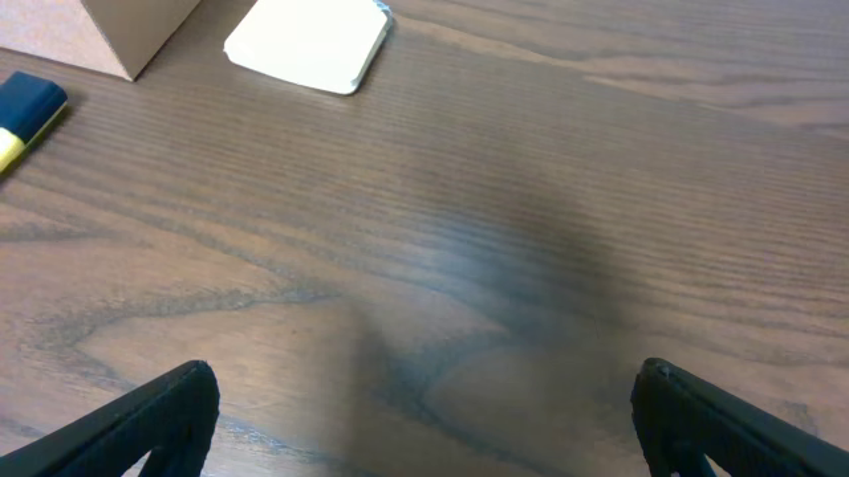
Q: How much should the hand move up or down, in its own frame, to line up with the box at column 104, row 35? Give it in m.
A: It's 0.075 metres up.
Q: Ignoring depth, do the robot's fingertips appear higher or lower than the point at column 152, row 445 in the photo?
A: In the photo, the robot's fingertips appear higher than the point at column 152, row 445.
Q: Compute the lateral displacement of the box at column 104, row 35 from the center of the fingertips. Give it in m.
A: I'd say 0.160 metres left.
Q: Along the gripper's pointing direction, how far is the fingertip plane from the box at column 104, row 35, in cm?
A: 16.3 centimetres along the approach axis.
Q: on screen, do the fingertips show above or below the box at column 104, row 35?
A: In the picture, the fingertips are below the box at column 104, row 35.
